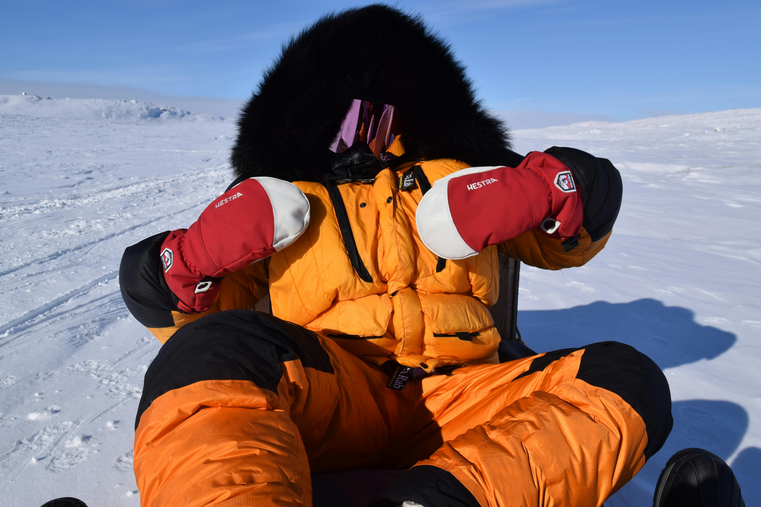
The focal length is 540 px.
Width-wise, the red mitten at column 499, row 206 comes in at 120 millimeters.
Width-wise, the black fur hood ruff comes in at 443 millimeters.
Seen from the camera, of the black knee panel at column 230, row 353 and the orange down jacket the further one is the orange down jacket.
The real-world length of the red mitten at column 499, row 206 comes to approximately 269 millimeters.
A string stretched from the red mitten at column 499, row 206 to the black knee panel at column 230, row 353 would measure 469 millimeters.
